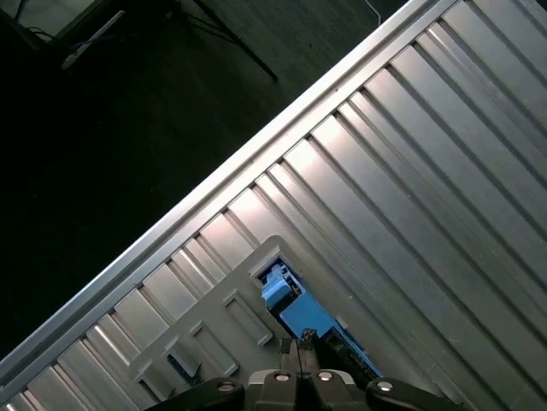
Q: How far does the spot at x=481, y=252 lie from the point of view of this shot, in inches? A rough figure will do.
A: About 14in from the camera.
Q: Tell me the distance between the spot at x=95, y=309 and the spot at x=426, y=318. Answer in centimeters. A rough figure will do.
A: About 35cm, straight-line.
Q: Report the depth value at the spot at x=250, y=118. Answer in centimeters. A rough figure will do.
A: Looks like 114cm.
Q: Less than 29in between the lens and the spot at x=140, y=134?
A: no
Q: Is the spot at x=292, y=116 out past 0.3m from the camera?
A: yes
